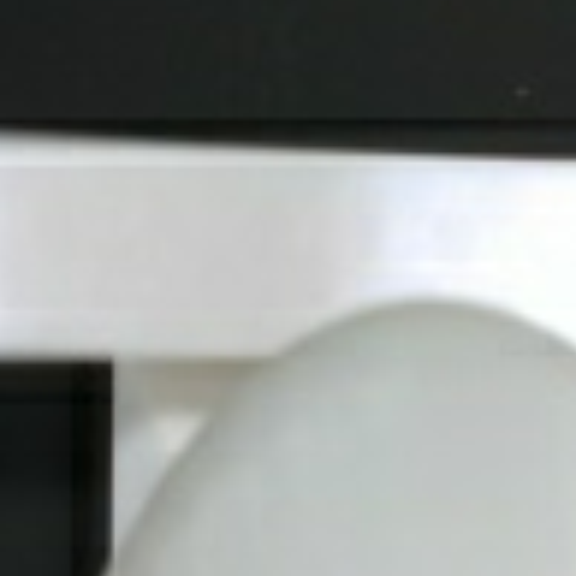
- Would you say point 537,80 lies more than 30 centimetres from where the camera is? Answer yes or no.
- no
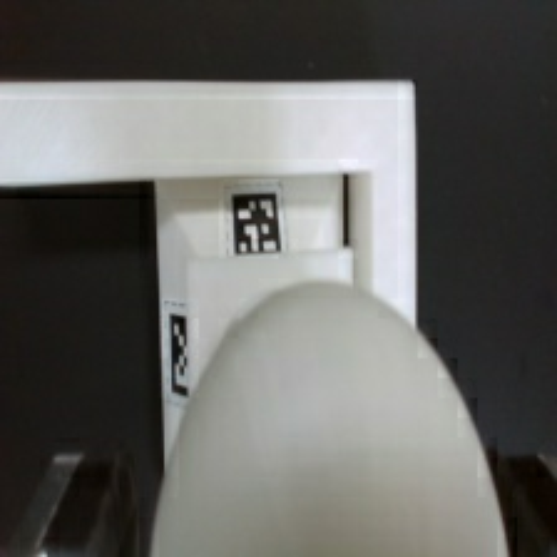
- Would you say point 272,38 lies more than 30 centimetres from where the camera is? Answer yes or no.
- no
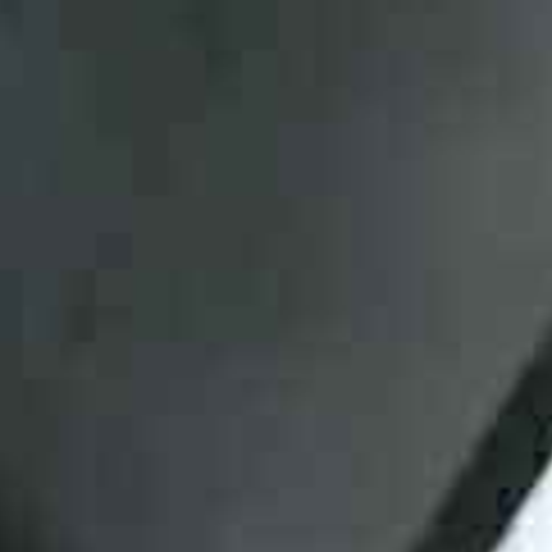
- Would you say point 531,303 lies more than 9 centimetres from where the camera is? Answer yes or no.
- yes
